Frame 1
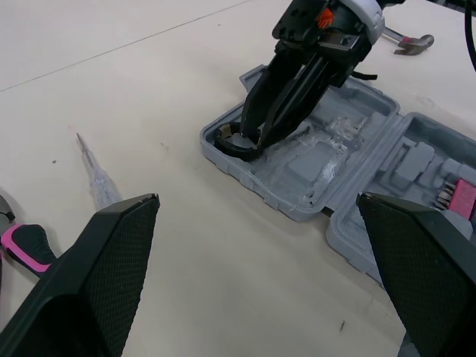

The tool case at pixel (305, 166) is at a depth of 25.9 cm.
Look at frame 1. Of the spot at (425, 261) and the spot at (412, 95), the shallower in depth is the spot at (425, 261).
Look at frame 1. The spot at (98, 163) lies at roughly 24.5 cm from the camera.
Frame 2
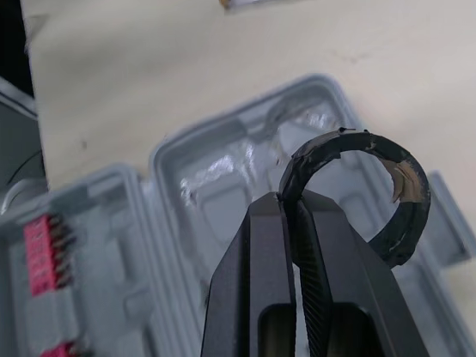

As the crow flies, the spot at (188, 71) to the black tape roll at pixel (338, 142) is 18.3 cm.
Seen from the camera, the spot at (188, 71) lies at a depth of 24.3 cm.
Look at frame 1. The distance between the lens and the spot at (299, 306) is 19.2 cm.
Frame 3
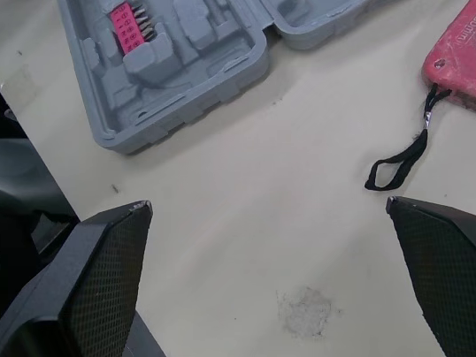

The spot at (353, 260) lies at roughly 16.5 cm from the camera.
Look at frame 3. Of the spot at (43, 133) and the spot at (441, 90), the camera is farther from the spot at (43, 133).
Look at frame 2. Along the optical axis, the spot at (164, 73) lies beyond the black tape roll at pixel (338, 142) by 16.4 cm.
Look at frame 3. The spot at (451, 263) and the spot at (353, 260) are 9.5 cm apart.
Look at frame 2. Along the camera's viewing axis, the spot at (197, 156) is 21.3 cm out.
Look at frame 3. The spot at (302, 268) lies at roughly 17.1 cm from the camera.
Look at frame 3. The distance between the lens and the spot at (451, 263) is 7.4 cm.
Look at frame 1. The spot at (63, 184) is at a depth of 23.0 cm.
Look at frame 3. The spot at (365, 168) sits 17.5 cm from the camera.
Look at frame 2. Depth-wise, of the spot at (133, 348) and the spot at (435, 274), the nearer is the spot at (435, 274).
